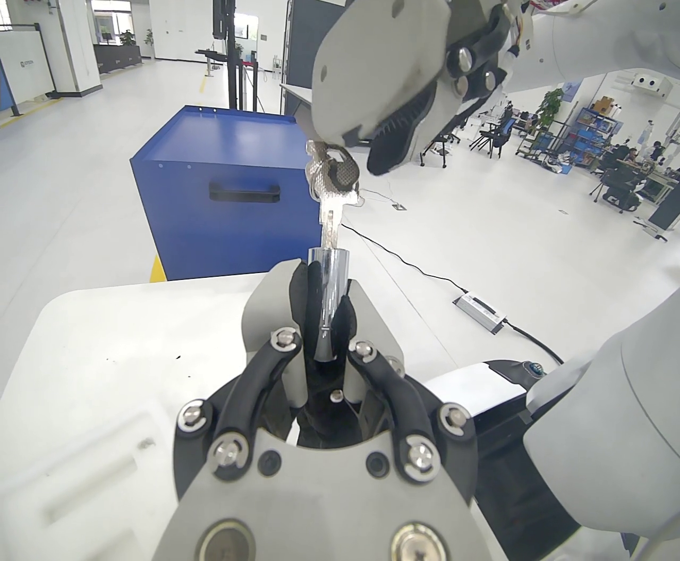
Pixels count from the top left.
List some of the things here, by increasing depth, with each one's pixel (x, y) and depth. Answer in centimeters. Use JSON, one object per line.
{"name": "blue metal cabinet", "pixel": [222, 192], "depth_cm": 49.8}
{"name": "silver power adapter", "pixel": [491, 319], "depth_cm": 142.5}
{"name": "blue storage rack", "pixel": [586, 139], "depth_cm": 471.0}
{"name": "black office chair", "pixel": [497, 136], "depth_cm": 482.6}
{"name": "green potted plant", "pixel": [550, 105], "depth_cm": 493.4}
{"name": "green potted plant", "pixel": [127, 37], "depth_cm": 507.7}

